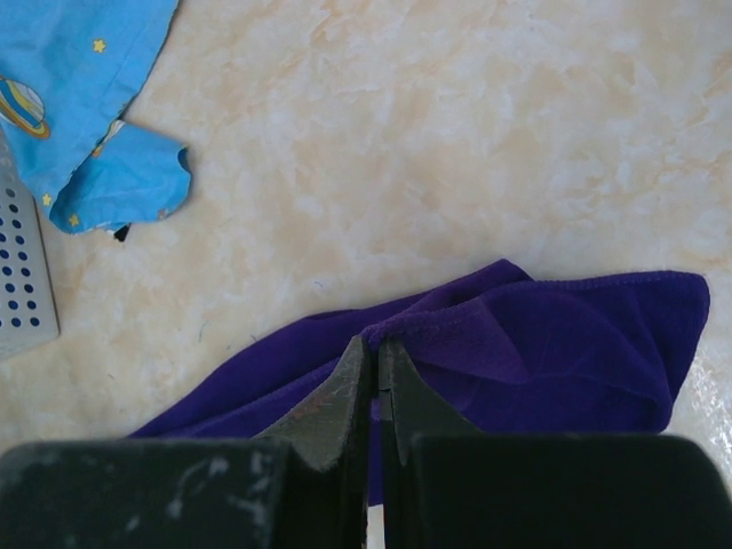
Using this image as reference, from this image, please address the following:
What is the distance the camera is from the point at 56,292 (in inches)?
17.94

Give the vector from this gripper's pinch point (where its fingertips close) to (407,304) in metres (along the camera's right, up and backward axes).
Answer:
(0.023, 0.001, -0.179)

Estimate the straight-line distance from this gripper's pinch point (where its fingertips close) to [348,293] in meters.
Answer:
0.200

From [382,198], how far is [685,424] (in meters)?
0.230

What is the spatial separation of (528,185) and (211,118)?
0.253 m

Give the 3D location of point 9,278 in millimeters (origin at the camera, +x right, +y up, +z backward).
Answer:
(-292, -3, -420)

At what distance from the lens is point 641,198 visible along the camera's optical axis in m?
0.280

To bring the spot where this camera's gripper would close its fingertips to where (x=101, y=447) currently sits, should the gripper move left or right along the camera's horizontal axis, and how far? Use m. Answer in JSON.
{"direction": "left", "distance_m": 0.023}

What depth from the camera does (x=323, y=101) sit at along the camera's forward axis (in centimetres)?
36.2

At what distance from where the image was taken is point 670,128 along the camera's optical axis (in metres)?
0.275

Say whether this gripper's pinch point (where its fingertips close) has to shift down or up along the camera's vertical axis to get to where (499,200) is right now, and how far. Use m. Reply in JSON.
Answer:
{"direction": "up", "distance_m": 0.068}

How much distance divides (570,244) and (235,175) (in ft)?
0.822

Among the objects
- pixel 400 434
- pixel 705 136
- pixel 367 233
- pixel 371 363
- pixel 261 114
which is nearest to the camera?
pixel 400 434

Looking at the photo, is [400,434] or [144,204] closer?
[400,434]

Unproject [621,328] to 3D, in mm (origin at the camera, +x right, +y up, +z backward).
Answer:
(147, -31, -276)

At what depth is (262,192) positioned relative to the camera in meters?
0.378

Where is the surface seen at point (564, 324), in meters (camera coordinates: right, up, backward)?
(0.115, -0.029, -0.280)

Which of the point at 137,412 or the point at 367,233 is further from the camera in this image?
the point at 137,412

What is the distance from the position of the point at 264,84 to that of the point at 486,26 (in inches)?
6.65

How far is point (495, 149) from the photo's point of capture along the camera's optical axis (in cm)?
31.3

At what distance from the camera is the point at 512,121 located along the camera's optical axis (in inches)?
12.20

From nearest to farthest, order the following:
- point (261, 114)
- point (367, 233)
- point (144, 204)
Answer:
point (367, 233), point (261, 114), point (144, 204)

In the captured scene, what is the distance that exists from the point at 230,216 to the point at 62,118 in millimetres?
189

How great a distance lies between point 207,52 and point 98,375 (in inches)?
11.23

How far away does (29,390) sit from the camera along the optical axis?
46.4 cm

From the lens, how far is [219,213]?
1.289 ft
